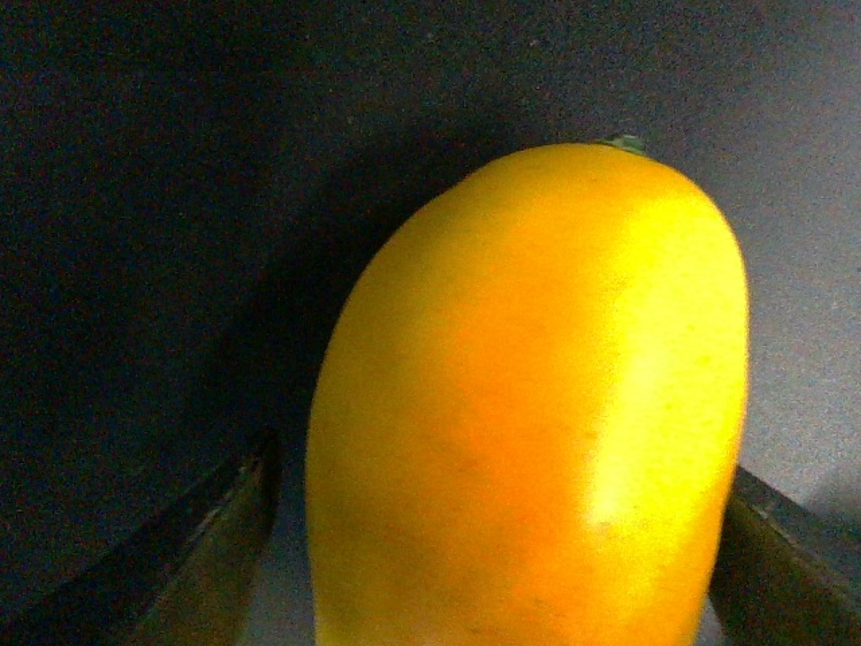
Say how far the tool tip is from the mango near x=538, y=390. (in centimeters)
Something like 4.1 centimeters.
